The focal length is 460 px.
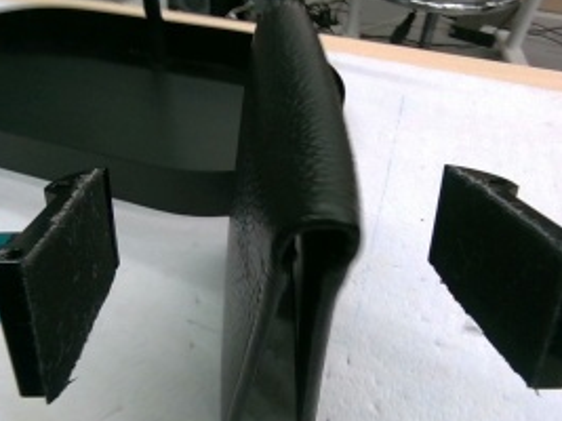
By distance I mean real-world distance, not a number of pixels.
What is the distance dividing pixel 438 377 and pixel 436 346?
1.4 centimetres

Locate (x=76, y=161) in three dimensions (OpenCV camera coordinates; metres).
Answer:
(-0.103, -0.025, 0.223)

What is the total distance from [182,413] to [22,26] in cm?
32.7

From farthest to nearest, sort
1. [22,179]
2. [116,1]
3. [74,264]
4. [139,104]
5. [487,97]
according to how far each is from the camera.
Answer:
[116,1] > [487,97] > [139,104] > [22,179] > [74,264]

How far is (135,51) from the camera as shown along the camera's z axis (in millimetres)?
348

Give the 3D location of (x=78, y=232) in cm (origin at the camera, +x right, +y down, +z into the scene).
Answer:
(-4.0, 0.4, 8.7)

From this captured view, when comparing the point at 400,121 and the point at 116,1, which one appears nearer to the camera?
the point at 400,121

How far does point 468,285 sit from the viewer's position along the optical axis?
10.2cm

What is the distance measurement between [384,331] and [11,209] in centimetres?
19.2

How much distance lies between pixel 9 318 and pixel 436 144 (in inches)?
10.40

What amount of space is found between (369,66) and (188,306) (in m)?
0.248

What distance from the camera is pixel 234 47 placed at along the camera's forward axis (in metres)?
0.328

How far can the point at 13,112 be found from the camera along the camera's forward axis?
11.45 inches

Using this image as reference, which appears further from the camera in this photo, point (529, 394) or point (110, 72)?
point (110, 72)

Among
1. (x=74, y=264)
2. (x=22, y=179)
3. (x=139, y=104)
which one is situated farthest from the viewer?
(x=139, y=104)

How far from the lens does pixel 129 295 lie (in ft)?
0.633

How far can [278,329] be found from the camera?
7.34 inches

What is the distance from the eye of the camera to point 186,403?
0.162 meters

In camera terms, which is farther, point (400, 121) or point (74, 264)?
point (400, 121)

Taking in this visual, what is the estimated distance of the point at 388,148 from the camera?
28.3cm

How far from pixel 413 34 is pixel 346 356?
200.8 cm

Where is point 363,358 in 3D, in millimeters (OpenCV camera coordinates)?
(31, 58, 180)

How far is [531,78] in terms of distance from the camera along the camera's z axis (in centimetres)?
36.8
